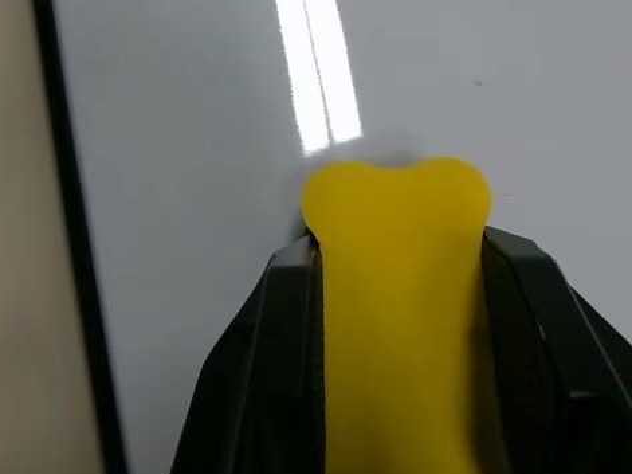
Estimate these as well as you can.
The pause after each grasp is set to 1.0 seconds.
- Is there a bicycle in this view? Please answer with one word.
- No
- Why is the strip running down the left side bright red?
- It's black, not red.
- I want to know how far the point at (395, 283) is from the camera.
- 9.0 centimeters
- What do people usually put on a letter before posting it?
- A postage stamp
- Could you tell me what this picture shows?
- A yellow object with a rounded, two-lobed end sits between two black gripper fingers over a shiny pale grey surface with a bright reflection on it.
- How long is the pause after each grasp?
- The pause after each grasp is 1.0 seconds.
